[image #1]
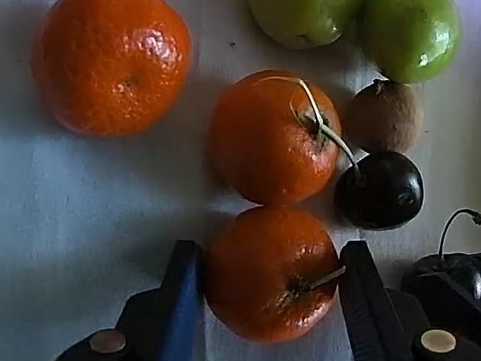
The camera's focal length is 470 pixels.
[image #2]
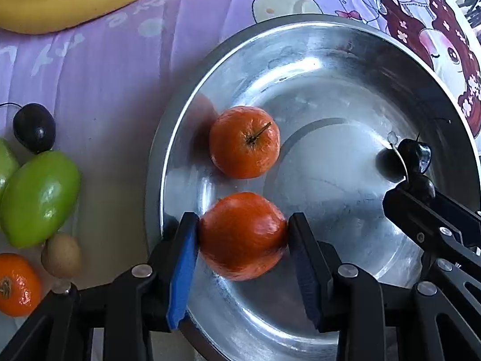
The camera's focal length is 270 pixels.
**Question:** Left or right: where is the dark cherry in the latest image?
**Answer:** left

